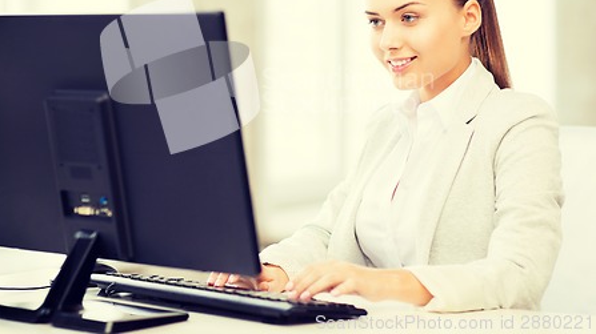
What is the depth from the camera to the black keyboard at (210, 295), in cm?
244.3
